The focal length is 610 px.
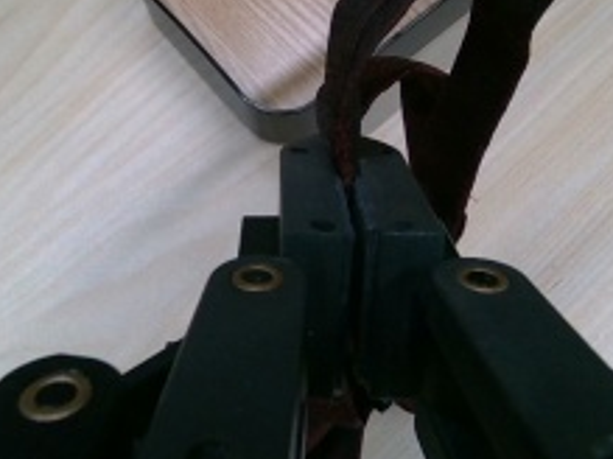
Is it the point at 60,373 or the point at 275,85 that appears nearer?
the point at 60,373

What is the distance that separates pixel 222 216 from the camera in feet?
0.752

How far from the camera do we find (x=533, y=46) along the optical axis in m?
0.248

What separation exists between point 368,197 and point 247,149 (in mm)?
149

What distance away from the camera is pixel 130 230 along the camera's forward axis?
22.7 centimetres

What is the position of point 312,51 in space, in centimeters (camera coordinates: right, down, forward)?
(0.2, -7.1, 23.8)

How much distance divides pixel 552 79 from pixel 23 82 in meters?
0.216

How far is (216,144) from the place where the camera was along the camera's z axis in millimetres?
236

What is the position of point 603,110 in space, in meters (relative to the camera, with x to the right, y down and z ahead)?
(0.118, -0.048, 0.242)

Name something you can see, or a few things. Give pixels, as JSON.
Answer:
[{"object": "strap", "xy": [463, 26]}]

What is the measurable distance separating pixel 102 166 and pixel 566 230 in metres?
0.179

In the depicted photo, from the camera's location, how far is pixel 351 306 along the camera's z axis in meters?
0.089

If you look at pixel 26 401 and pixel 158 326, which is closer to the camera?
pixel 26 401

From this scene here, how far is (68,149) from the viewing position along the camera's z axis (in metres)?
0.235

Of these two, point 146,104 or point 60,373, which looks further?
point 146,104

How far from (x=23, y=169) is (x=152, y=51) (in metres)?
0.070

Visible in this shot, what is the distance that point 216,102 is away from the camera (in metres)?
0.241

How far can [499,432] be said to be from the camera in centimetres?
6.1
